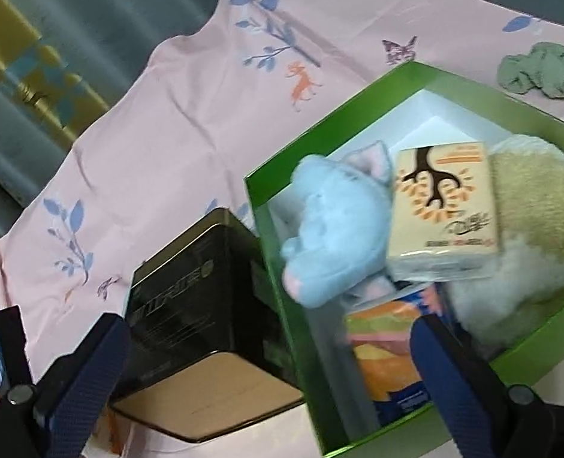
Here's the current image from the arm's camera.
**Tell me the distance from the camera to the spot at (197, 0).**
The spot at (197, 0) sits about 0.889 metres away.

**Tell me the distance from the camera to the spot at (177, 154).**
The spot at (177, 154) sits about 0.629 metres away.

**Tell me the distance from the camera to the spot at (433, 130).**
The spot at (433, 130) sits about 0.339 metres away.

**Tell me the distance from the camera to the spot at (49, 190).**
The spot at (49, 190) sits about 0.682 metres away.

